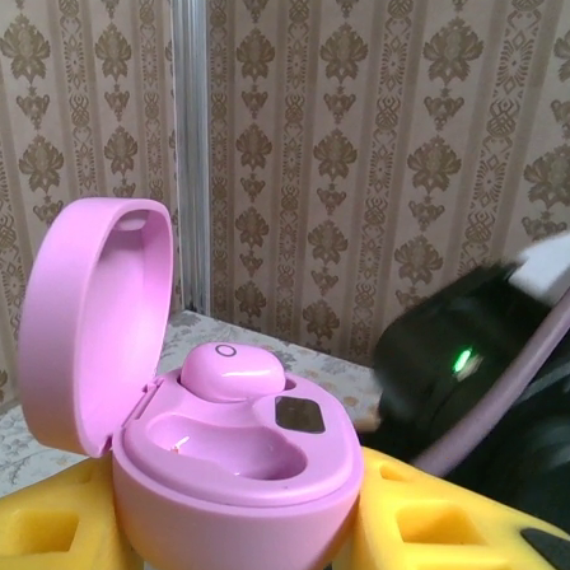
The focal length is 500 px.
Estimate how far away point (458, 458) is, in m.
0.151
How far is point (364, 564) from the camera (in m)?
0.066
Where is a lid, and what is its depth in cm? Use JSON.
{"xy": [110, 271], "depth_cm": 9.2}
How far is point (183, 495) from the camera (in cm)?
6.2
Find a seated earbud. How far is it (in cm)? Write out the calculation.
Position in the image: (219, 372)
Endpoints: (181, 372), (284, 372)
Apparent size = 284 - 181 = 103 px
Actual size ≈ 2.0 cm
Depth = focal length * actual size / apparent size = 500 * 2.0 / 103 = 9.7 cm
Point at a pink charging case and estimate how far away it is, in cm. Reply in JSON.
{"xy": [237, 454], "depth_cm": 8.0}
